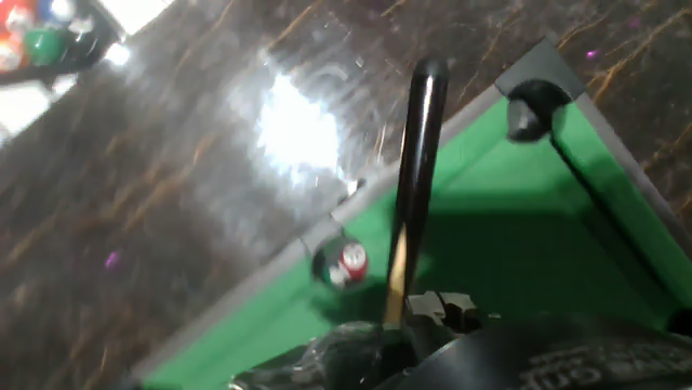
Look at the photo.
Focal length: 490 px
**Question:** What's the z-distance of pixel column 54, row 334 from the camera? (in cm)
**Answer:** about 37.3 centimetres

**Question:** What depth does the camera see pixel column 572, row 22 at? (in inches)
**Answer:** about 14.6 inches

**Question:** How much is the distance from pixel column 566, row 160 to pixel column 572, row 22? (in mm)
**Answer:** about 122 millimetres

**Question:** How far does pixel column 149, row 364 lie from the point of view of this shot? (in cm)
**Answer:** about 31.8 centimetres

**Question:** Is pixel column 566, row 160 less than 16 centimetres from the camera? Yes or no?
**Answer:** no

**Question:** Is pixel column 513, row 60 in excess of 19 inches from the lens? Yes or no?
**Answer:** no

